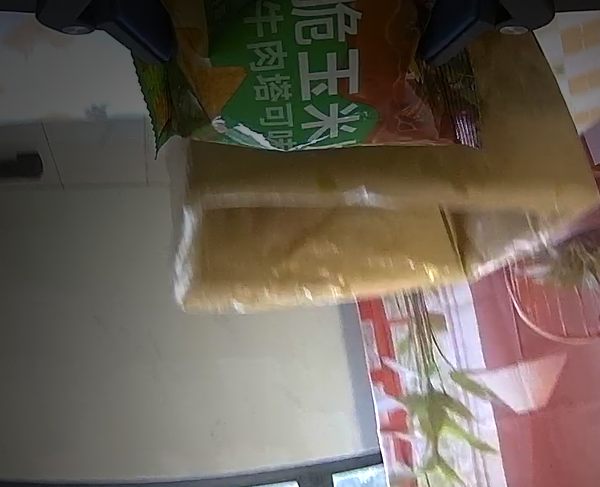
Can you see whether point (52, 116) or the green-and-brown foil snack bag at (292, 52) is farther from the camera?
I'd go with point (52, 116).
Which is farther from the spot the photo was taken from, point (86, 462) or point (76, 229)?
I'd go with point (76, 229).
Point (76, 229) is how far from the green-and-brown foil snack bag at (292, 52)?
Best guess: 169.4cm.
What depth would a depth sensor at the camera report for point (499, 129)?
33.4cm.
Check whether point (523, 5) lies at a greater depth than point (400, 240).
no
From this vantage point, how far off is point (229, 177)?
Looks like 26.4cm.
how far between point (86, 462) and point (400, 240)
The distance is about 134.0cm.
